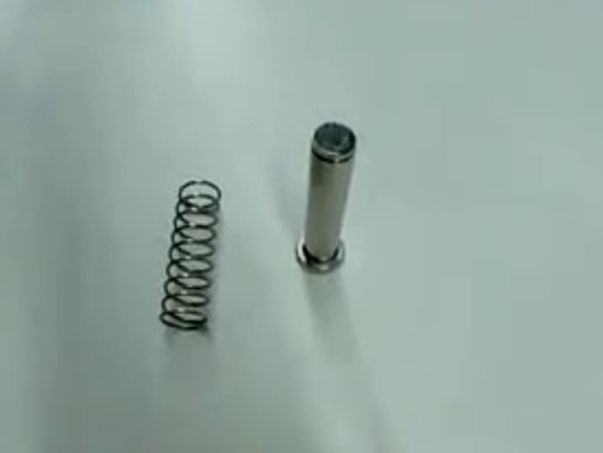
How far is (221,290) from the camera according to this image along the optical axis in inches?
6.07

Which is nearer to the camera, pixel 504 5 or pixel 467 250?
pixel 467 250

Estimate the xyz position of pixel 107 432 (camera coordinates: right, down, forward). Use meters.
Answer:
(-0.061, 0.063, 0.126)

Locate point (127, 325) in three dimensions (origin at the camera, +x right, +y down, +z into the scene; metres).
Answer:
(-0.059, 0.032, 0.146)

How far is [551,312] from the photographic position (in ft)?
0.501

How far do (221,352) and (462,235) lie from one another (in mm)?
98

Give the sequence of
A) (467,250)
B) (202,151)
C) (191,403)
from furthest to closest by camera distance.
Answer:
(202,151) > (467,250) > (191,403)

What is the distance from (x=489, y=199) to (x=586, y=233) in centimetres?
4.7

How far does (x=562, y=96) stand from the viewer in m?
0.222

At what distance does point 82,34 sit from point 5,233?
14.0 cm

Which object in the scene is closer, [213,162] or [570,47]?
[213,162]

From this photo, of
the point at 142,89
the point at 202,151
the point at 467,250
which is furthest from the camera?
the point at 142,89

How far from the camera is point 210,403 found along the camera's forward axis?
0.438ft

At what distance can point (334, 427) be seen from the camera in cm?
13.0

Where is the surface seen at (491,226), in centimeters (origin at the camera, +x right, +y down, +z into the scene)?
(7.4, -0.1, 17.2)

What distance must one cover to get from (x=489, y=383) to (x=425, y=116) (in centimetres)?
12.1

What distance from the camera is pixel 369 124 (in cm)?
19.9

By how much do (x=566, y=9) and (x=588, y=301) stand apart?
24.9 centimetres

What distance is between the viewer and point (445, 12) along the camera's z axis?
0.259m

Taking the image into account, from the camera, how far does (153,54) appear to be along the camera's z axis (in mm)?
226

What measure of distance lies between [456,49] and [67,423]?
252 mm

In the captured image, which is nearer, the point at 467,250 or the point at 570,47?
the point at 467,250

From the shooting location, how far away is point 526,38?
25.2cm
